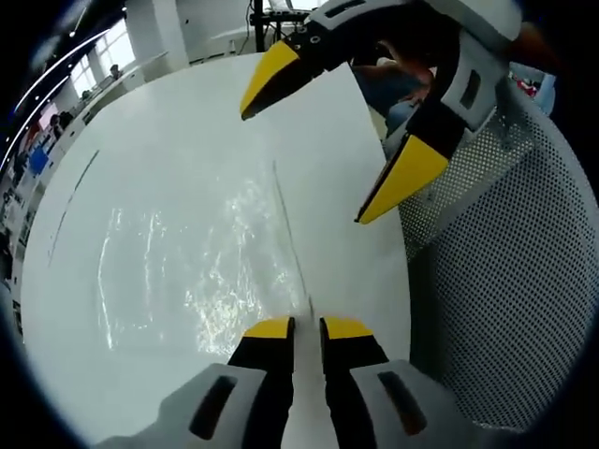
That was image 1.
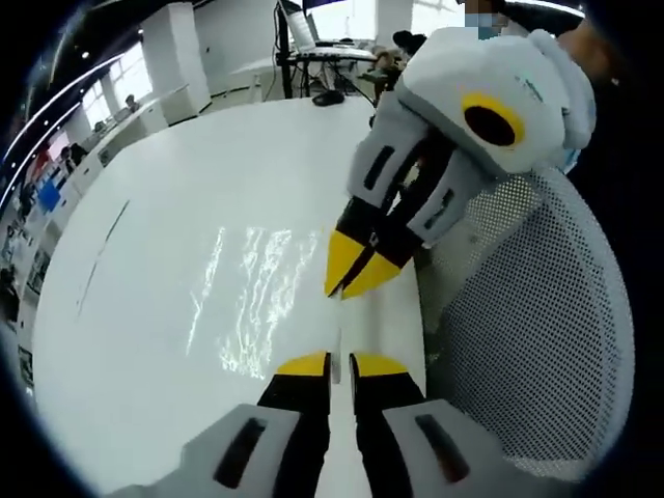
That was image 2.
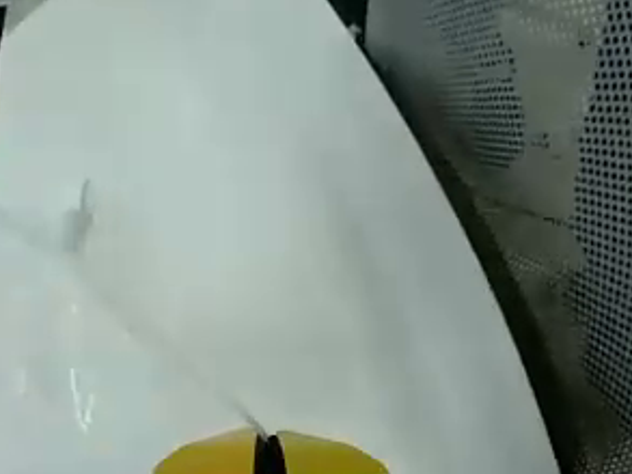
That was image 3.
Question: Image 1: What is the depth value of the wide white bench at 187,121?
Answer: roughly 10.0 inches

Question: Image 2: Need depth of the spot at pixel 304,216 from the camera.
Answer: roughly 11.1 inches

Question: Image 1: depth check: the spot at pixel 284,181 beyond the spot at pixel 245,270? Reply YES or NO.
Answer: YES

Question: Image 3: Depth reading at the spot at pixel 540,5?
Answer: roughly 5.7 inches

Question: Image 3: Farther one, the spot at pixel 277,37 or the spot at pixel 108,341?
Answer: the spot at pixel 277,37

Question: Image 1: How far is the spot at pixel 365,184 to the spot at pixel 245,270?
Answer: roughly 5.4 inches

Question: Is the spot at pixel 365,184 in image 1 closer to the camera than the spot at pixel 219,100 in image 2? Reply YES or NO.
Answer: YES

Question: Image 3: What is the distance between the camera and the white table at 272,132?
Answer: roughly 10.8 inches

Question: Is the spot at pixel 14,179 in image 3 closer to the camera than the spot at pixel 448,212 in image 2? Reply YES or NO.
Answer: NO

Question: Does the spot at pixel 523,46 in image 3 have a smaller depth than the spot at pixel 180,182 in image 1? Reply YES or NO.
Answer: YES

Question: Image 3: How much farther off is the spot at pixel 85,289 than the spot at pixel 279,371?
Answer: roughly 2.7 inches

